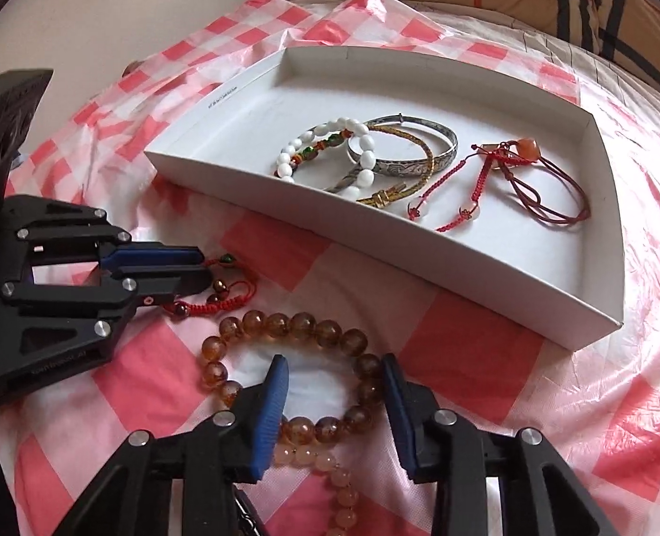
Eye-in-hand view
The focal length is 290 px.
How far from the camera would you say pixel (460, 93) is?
Pixel (460, 93) sits about 196 millimeters away.

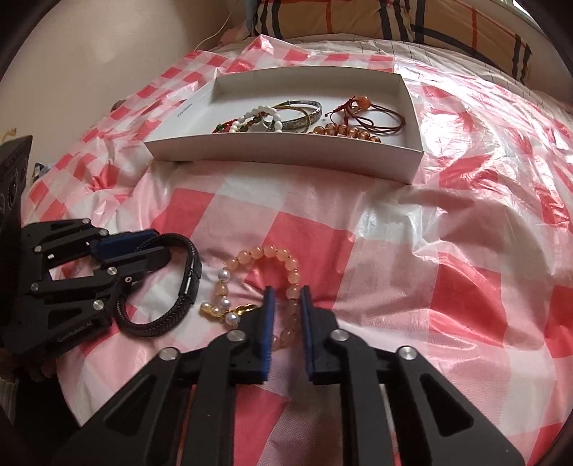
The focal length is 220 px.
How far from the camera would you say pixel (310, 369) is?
Pixel (310, 369) sits about 66 millimeters away.

